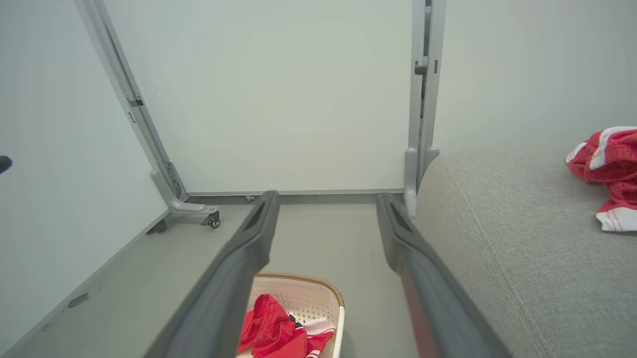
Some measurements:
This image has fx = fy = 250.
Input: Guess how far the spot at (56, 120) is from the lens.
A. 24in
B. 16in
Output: A
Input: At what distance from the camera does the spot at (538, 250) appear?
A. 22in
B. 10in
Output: B
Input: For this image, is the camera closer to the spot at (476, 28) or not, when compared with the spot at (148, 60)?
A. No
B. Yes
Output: B
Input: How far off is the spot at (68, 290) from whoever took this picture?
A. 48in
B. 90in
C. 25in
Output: C
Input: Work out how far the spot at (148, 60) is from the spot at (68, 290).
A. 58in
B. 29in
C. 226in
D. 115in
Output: B
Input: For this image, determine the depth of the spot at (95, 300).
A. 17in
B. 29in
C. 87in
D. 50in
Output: B
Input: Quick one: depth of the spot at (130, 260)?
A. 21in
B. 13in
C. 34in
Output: C
